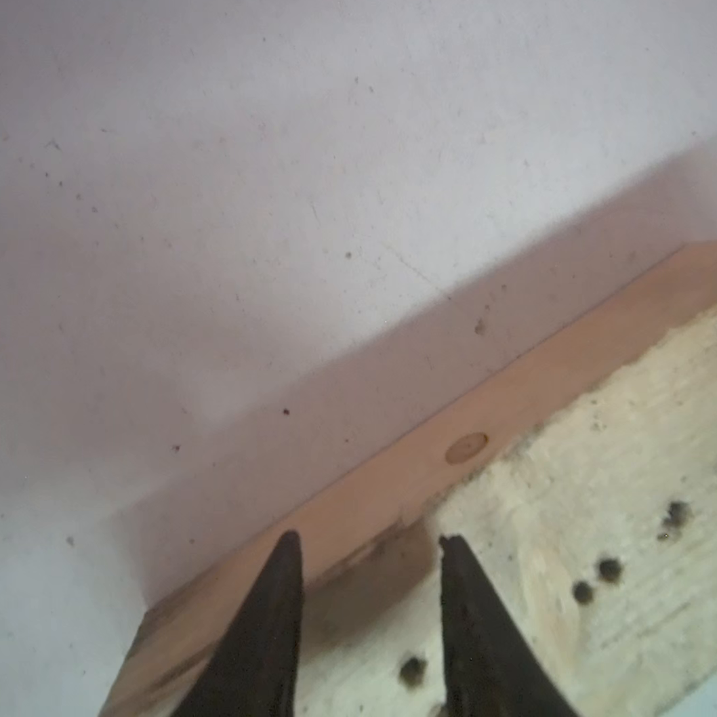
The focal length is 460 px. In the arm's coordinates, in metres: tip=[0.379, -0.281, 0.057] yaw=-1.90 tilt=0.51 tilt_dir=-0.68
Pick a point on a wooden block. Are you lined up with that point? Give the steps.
Wooden block: pixel (629, 421)
Spot straight below the gripper: (362, 544)
Offset right in the image ≈ 0.065 m
Offset up in the image ≈ 0.024 m
Image right, in the arm's axes = (cos(yaw), sin(yaw)) = (cos(-1.90), sin(-1.90)) = (-0.323, -0.946)
Image up, in the arm's axes = (-sin(yaw), cos(yaw)) = (0.946, -0.323)
Move = offset right × image right + offset up × image up = 0.065 × (-0.323, -0.946) + 0.024 × (0.946, -0.323) = (0.002, -0.069) m
Target = tip + move = (0.379, -0.281) + (0.002, -0.069) = (0.381, -0.350) m
Distance to move = √(0.002² + (-0.069)²) = 0.069 m
Lined up (within 0.02 m)? 0.069 ≥ 0.02, so no
